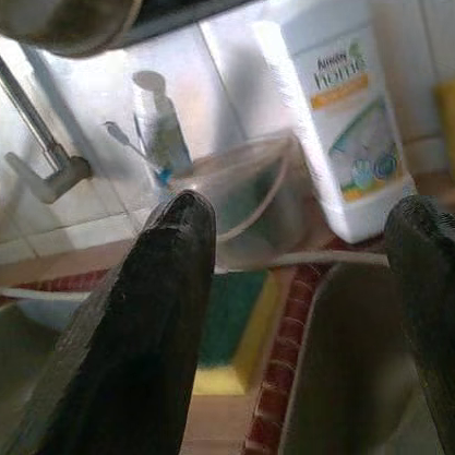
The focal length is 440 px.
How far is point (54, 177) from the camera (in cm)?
48.1
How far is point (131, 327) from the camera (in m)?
0.059
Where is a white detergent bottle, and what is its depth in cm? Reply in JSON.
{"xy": [334, 140], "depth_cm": 32.3}
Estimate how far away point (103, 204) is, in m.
0.553
